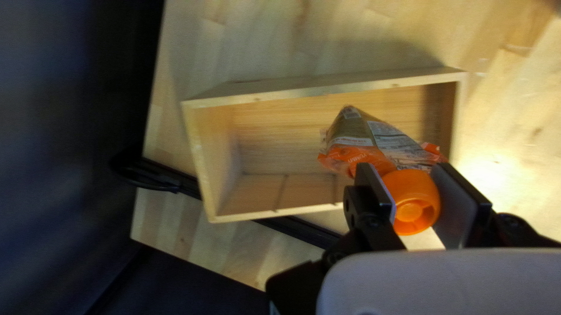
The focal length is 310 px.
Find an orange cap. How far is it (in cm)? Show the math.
Location: (410, 184)
Edges: (406, 169), (421, 231)
Size in pixels = √((421 − 406)² + (231 − 169)²) = 64 px
Real size ≈ 3.1 cm
Depth = focal length × real size / size in pixels = 310 × 3.1 / 64 = 15.0 cm
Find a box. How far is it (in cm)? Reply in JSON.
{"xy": [256, 120], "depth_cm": 37.9}
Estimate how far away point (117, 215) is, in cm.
68.4
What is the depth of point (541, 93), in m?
0.322
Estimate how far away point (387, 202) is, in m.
0.120
